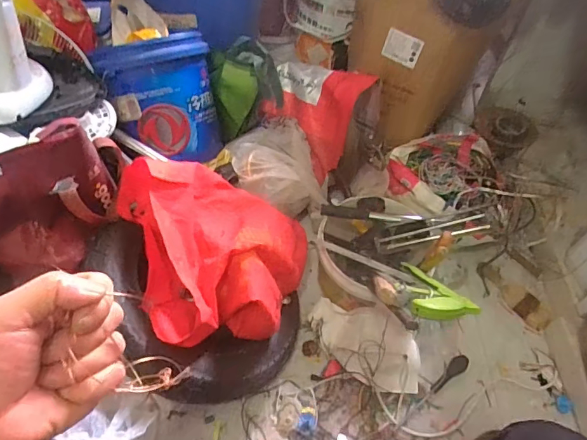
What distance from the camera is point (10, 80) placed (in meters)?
0.690

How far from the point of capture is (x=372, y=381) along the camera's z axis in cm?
82.8

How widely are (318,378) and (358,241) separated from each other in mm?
275

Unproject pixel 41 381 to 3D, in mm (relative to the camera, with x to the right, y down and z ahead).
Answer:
(-157, 101, 277)

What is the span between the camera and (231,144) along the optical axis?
40.59 inches

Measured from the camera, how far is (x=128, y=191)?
765 millimetres

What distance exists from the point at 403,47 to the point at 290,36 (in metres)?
0.661

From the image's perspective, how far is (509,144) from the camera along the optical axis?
3.892ft

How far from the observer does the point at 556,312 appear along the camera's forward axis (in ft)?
3.110

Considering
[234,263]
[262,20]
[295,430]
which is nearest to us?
[234,263]

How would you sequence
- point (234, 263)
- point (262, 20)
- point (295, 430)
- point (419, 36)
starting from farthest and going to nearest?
point (262, 20) > point (419, 36) > point (295, 430) > point (234, 263)

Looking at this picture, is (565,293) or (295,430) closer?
(295,430)

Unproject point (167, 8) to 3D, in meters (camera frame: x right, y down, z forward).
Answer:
(-0.304, -0.513, 1.077)

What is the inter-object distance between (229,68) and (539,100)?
0.949 meters

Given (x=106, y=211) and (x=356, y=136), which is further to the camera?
(x=356, y=136)

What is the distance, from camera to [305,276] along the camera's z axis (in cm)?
98.5

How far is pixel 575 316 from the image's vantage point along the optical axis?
2.965 feet

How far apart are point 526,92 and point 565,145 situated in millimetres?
222

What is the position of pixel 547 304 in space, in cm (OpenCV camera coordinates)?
(56.3, 18.6, 98.3)

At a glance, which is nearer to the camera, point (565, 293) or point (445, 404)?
point (445, 404)

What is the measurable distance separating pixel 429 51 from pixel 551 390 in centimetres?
72.1

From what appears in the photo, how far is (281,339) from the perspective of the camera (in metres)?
0.793

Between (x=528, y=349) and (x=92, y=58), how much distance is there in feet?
3.466
